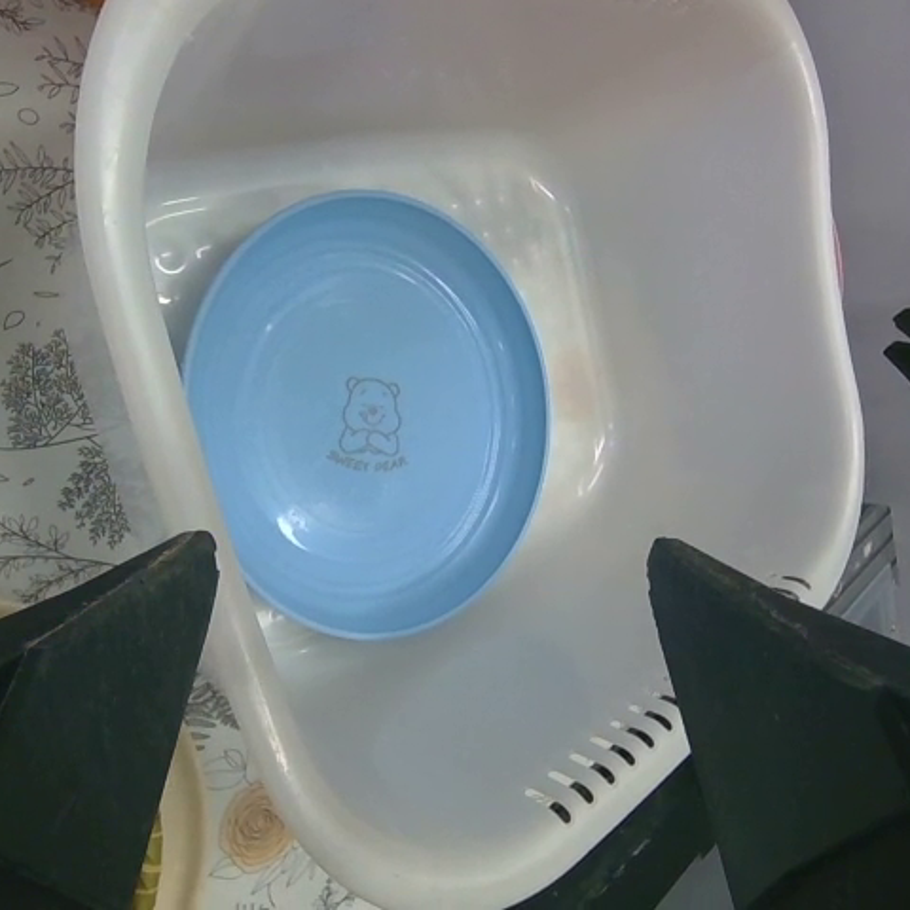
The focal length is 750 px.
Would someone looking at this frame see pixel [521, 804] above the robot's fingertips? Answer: no
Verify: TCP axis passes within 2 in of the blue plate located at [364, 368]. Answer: no
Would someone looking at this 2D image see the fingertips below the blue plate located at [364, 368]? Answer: yes
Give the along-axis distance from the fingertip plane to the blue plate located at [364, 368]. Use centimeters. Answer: 17.4 cm
